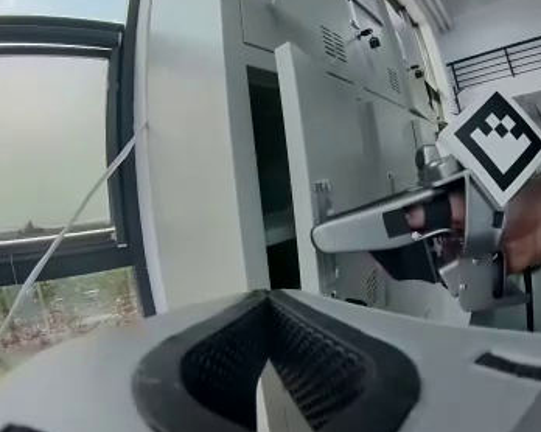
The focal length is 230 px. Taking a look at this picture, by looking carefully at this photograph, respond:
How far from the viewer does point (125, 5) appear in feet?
2.221

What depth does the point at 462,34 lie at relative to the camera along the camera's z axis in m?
4.000

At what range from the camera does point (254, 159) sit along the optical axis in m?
0.249

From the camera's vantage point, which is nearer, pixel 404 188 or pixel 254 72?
pixel 254 72

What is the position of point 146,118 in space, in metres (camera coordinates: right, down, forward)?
(-0.325, -0.247, 0.533)

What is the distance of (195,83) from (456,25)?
25.754 feet

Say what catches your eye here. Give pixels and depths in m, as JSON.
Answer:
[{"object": "locker bank", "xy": [209, 92], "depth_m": 0.252}]

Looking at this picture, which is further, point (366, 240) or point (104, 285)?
point (104, 285)

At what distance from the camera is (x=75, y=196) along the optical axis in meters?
0.723

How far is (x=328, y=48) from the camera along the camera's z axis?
0.343 meters

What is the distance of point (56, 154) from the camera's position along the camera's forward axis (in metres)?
0.663

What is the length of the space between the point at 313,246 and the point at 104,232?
83.7 cm

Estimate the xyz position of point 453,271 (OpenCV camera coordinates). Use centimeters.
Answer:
(14.6, 4.9, 16.4)

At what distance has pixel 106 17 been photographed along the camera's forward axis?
65.0 cm

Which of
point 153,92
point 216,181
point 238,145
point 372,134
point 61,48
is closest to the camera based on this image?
point 238,145

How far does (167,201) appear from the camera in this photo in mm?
444

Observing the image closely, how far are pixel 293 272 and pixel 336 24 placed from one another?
464 mm

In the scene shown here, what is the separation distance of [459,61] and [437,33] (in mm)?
1015
